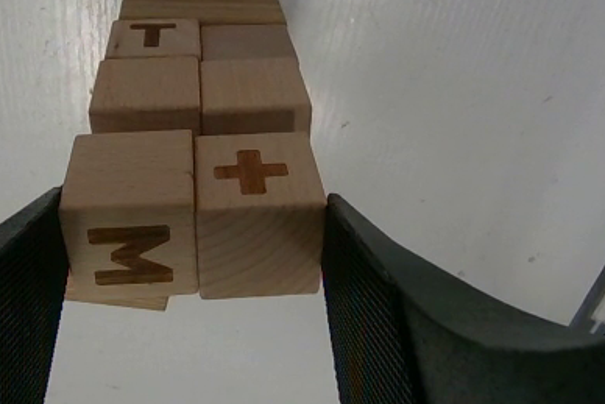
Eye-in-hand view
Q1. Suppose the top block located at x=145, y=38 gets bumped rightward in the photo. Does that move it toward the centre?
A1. yes

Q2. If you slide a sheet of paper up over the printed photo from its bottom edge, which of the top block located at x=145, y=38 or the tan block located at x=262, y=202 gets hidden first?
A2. the tan block

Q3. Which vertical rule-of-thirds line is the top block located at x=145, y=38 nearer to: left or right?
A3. left

